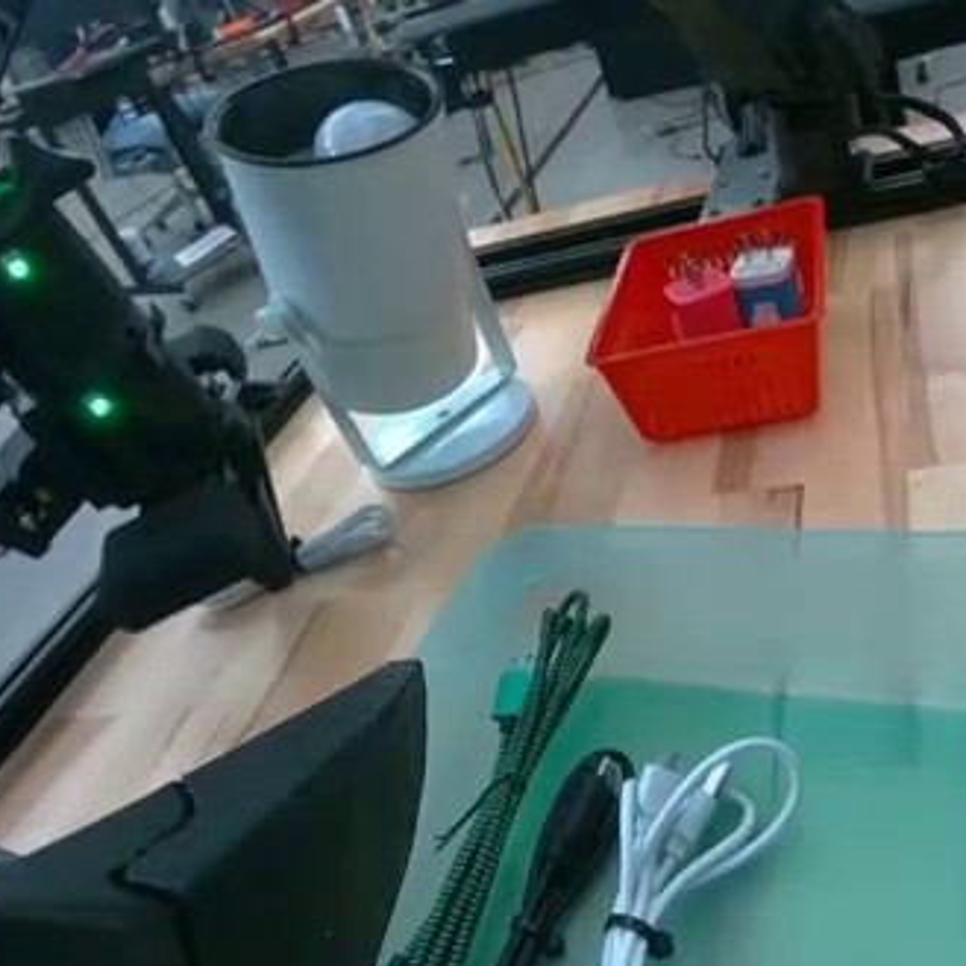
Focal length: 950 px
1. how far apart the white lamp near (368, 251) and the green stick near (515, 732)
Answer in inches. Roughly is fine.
The distance of the white lamp near (368, 251) from the green stick near (515, 732) is about 9in.
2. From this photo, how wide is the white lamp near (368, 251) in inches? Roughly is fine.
To fit around the white lamp near (368, 251), the fingers should spread 4in.
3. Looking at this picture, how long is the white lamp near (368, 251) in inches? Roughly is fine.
At full length, the white lamp near (368, 251) measures close to 8in.
